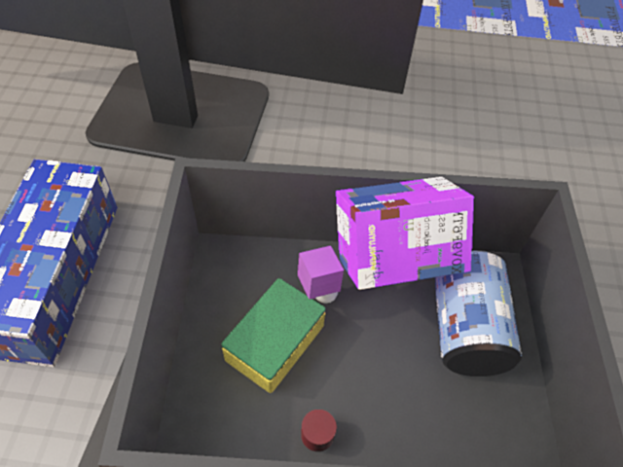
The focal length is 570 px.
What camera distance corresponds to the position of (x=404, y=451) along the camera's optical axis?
0.538 meters

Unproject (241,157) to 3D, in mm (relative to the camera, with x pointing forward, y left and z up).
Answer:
(738, 90, 99)

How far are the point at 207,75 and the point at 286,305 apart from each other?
0.412 m

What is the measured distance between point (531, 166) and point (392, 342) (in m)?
0.330

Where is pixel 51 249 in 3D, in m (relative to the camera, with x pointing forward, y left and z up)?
(0.567, 0.260, -0.016)

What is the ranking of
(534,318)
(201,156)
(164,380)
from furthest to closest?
(201,156)
(534,318)
(164,380)

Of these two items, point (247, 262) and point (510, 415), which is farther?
point (247, 262)

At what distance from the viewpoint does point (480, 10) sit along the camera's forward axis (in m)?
2.088

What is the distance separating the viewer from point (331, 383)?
1.879 feet

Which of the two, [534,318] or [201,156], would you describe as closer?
[534,318]

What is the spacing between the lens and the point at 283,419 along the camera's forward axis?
55.0cm

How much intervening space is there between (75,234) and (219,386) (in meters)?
0.215

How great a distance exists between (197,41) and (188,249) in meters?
0.253

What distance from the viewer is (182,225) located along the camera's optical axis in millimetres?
585

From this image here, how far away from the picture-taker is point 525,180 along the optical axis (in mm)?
584

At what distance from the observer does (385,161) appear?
29.81 inches

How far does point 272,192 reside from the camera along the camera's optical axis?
0.604 metres
